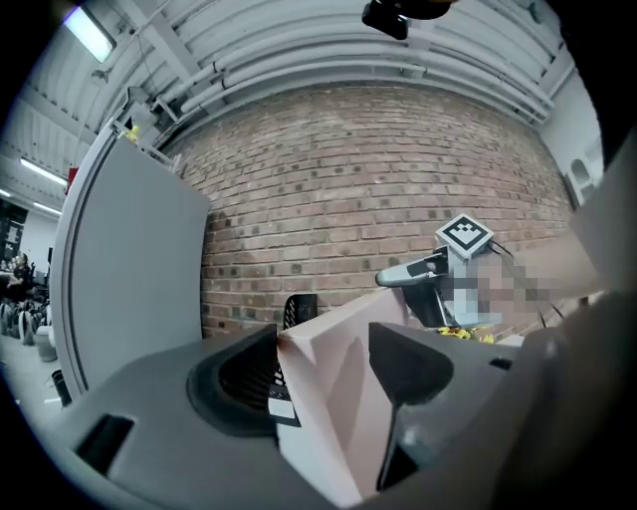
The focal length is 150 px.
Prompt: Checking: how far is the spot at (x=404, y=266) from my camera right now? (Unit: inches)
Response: Its depth is about 8.1in.

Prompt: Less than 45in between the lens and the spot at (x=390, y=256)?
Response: Yes

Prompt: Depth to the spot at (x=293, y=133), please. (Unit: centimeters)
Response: I'd estimate 69.3cm.

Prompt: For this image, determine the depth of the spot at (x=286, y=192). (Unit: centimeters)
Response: 62.9cm or so.

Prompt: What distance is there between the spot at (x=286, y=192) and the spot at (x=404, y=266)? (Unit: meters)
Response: I'd say 0.579m.

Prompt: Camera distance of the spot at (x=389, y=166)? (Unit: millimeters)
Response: Somewhere near 579mm.

